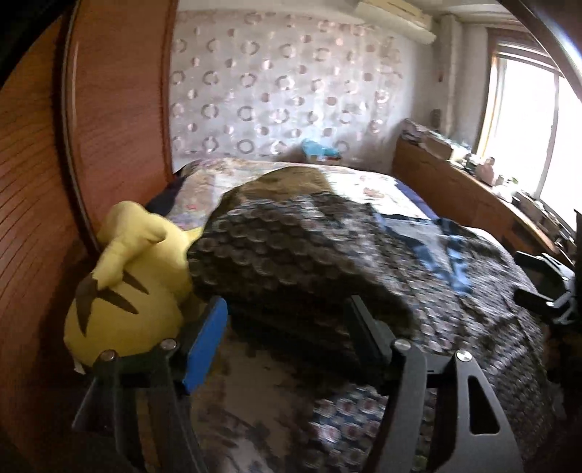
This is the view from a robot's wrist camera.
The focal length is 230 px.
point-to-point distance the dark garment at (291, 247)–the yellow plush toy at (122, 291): 32 centimeters.
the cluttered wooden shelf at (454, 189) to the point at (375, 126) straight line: 98 centimeters.
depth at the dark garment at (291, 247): 17 centimeters.
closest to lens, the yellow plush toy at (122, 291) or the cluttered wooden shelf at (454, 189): The yellow plush toy.
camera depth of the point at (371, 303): 15 centimeters.
